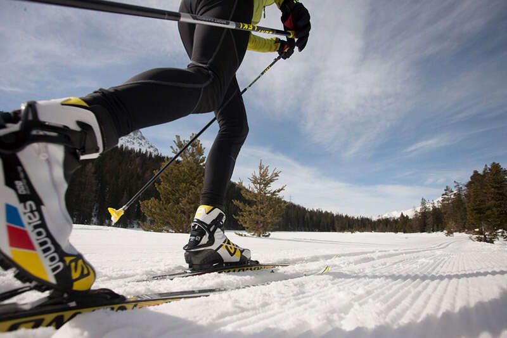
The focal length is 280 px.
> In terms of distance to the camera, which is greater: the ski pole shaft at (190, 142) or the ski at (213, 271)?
the ski pole shaft
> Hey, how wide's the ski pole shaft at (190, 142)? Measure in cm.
roughly 1.5 cm
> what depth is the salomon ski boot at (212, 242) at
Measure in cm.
roughly 107.8 cm
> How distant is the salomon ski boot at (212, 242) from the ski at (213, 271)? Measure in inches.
roughly 4.1 in
